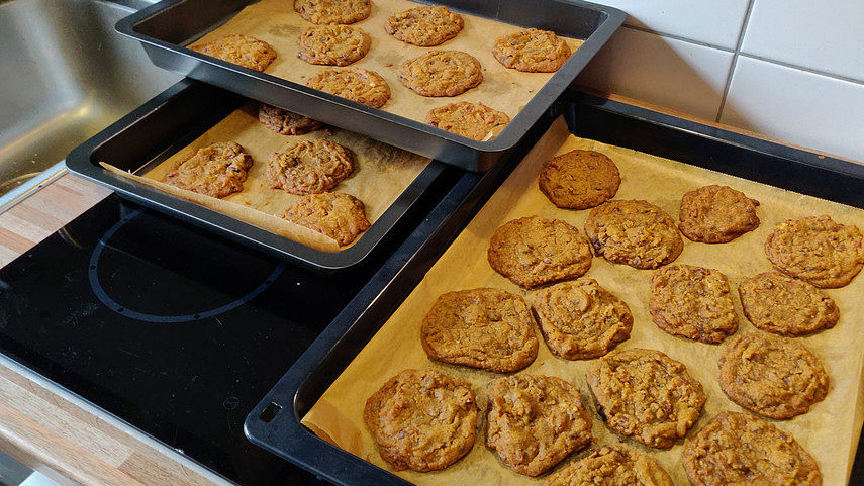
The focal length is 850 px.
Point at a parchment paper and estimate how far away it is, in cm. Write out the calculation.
Pixel: (387, 51)
Edge pixels: (208, 32), (545, 81)
Size in the image = √((545 - 208)² + (81 - 32)²) = 341 px
True size ≈ 32.8 cm
Distance = focal length · true size / size in the image = 850 · 32.8 / 341 = 81.8 cm
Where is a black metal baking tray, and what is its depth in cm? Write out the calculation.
Pixel: (180, 131)
Edge pixels: (98, 134), (386, 231)
Size in the image = √((386 - 98)² + (231 - 134)²) = 304 px
True size ≈ 25.7 cm
Distance = focal length · true size / size in the image = 850 · 25.7 / 304 = 71.9 cm
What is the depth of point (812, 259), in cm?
67.3
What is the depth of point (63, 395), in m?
0.604
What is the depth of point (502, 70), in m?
0.789
